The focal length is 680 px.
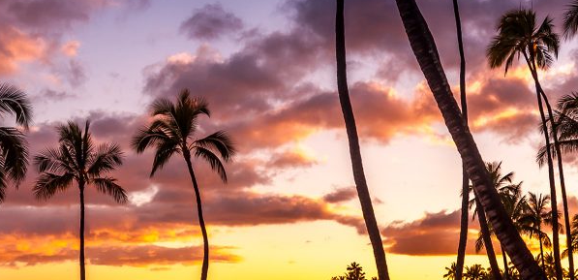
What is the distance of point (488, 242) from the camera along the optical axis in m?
27.5

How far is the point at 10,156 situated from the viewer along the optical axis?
86.5 feet

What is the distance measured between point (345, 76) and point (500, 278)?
531 inches

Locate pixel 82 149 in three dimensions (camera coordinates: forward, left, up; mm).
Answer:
(38884, 11816, -558)

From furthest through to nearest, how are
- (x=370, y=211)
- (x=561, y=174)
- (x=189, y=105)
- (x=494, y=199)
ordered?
(x=561, y=174)
(x=189, y=105)
(x=370, y=211)
(x=494, y=199)

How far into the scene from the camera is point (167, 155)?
33.9 metres

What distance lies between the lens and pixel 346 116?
18.9 m

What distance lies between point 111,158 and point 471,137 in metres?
32.2

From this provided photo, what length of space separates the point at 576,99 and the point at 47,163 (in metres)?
31.3

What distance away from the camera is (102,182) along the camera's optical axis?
129ft

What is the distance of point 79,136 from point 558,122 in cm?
2805

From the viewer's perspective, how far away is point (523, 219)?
2517 inches

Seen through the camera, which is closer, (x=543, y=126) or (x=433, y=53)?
(x=433, y=53)

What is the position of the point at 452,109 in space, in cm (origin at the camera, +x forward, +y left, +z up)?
(988, -235, 43)

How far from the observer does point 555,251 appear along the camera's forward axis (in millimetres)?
42638

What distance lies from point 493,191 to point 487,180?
8.0 inches

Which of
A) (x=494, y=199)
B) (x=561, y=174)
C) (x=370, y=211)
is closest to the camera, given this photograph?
(x=494, y=199)

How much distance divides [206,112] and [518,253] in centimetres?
2694

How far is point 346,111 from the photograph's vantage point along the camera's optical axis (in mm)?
18914

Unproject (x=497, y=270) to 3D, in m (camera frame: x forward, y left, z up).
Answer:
(28.90, -8.77, -5.52)

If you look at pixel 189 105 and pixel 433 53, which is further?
pixel 189 105

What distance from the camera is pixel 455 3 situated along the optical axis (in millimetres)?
28209

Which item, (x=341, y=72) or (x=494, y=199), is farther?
(x=341, y=72)
